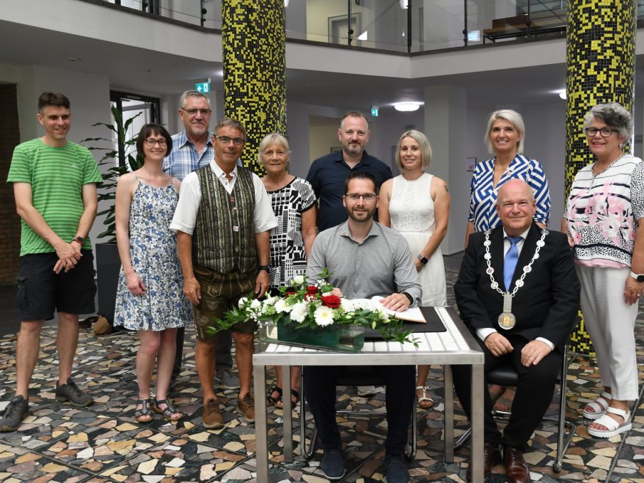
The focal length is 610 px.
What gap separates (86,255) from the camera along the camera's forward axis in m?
3.90

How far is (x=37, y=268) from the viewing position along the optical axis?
370 cm

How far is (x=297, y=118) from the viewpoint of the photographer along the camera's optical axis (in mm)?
13780

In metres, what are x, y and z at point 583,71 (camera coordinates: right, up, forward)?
(2.08, 1.35, 4.80)

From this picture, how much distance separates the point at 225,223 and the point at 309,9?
7384 mm

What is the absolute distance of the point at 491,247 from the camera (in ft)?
10.2

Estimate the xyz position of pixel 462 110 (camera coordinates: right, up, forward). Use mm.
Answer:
(2740, 2546, 11814)

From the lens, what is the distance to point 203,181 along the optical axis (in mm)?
3418

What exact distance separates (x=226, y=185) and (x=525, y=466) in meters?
2.12

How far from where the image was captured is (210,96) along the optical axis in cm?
1101

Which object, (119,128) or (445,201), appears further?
(119,128)

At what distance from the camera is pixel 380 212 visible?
3821mm

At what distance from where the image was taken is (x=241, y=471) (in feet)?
9.81

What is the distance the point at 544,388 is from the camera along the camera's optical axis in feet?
9.16

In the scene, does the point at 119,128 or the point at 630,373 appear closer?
the point at 630,373

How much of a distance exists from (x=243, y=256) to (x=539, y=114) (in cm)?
1278

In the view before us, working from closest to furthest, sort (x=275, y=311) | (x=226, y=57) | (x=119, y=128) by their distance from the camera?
1. (x=275, y=311)
2. (x=226, y=57)
3. (x=119, y=128)

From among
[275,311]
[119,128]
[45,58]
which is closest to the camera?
[275,311]

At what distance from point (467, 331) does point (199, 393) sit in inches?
86.0

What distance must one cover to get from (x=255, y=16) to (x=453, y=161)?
6.89 metres

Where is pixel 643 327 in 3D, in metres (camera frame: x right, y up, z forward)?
(3.05, -0.82, 5.73)

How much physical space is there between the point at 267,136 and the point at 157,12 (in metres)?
5.17

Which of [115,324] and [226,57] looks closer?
[115,324]
